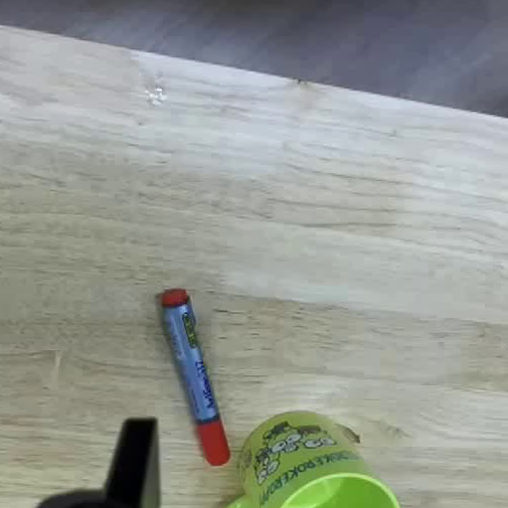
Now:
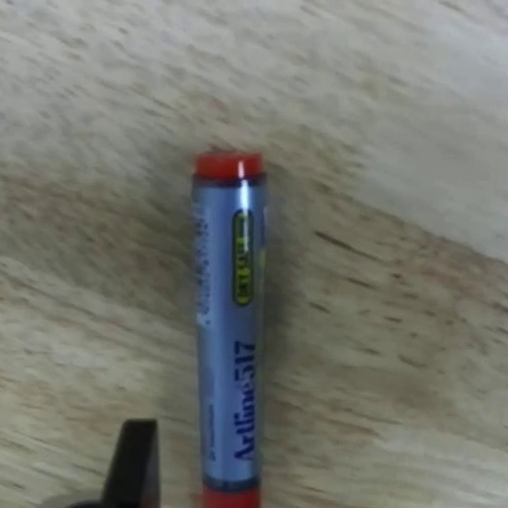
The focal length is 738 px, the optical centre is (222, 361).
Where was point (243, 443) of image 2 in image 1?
[209, 400]
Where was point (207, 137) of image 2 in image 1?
[162, 287]
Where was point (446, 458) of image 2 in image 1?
[294, 384]
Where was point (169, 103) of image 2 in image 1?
[143, 278]
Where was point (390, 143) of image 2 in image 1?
[232, 269]
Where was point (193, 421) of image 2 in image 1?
[185, 400]
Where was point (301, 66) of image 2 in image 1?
[190, 252]
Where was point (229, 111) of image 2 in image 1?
[167, 275]
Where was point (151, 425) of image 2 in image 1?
on the gripper
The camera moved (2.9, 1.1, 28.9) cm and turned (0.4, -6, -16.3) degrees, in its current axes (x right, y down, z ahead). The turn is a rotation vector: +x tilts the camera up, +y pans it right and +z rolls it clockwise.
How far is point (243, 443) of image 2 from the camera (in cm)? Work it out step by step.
Same point in image 1: (209, 400)
Lens distortion: small
With the camera's turn undone = (209, 400) rotated by (-0.4, 6, 16.3) degrees = (274, 411)
Disparity in y = 411 - 443 = -32 px
Pixels from centre = 411 - 361 = 50 px
Depth = (focal length * move down - pixels from centre * move ahead) / disparity = (738 * 1.1 - 50 * 28.9) / (-32) = (811.8 - 1445) / (-32) = -633.2 / (-32) = 19.8 cm
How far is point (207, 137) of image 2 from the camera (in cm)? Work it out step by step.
Same point in image 1: (162, 287)
Lens distortion: small
With the camera's turn undone = (162, 287) rotated by (-0.4, 6, 16.3) degrees = (261, 289)
Disparity in y = 289 - 137 = 152 px
Pixels from centre = 289 - 361 = -72 px
Depth = (focal length * move down - pixels from centre * move ahead) / disparity = (738 * 1.1 - (-72) * 28.9) / 152 = (811.8 - (-2080.8)) / 152 = 2892.6 / 152 = 19.0 cm
